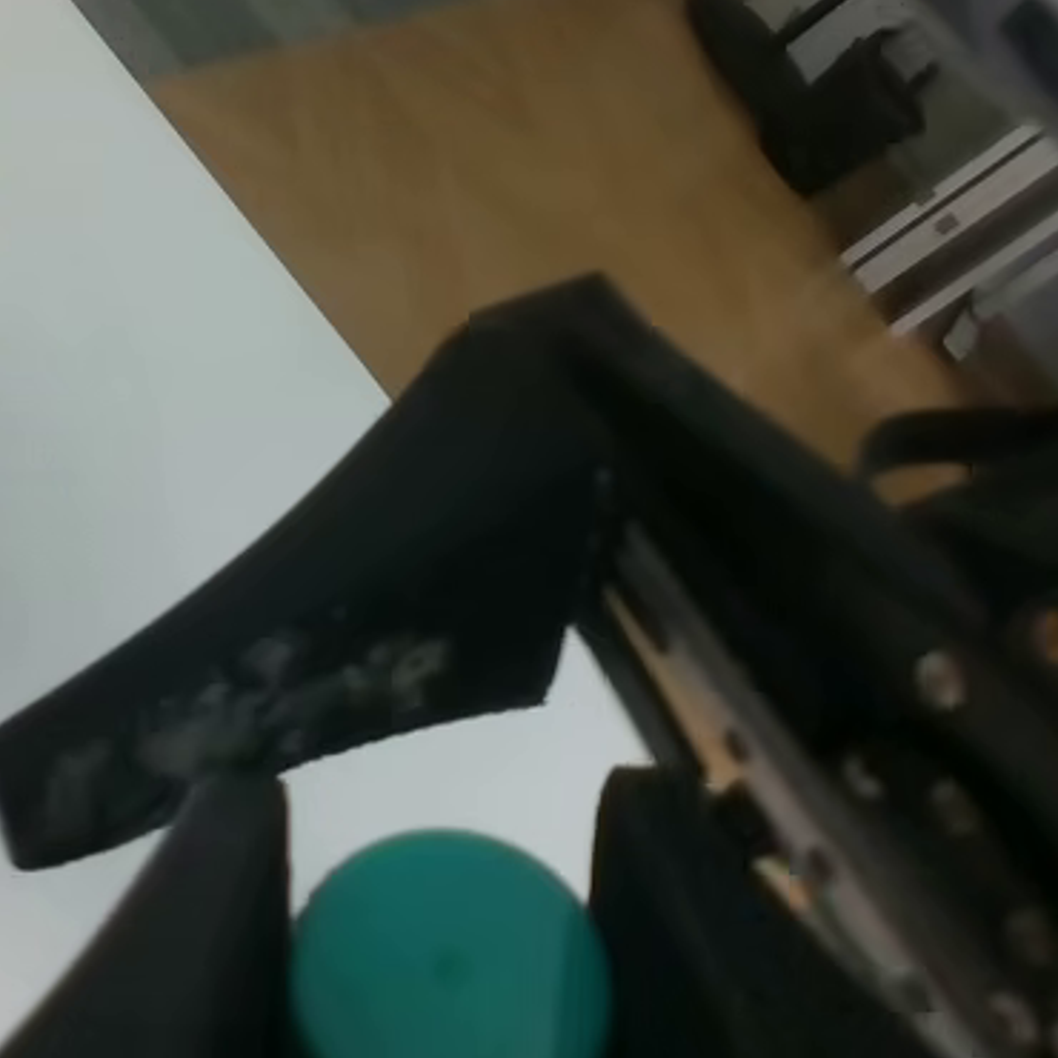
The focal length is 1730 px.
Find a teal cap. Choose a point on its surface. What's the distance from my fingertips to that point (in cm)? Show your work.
Where the fingertips would meet: pixel (441, 897), depth ≈ 12.4 cm
Teal cap: pixel (450, 993), depth ≈ 10.4 cm
Ahead = object depth - fingertip depth = 10.4 - 12.4 = -2.0 cm
Right of the fingertips ≈ 0.0 cm
Down from the fingertips ≈ 0.1 cm
Straight-line distance = √(ahead² + right² + down²) = √((-2.0)² + 0.0² + 0.1²) = 2.0 cm
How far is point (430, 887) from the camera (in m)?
0.109
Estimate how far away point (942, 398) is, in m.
3.478
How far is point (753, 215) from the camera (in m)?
3.338
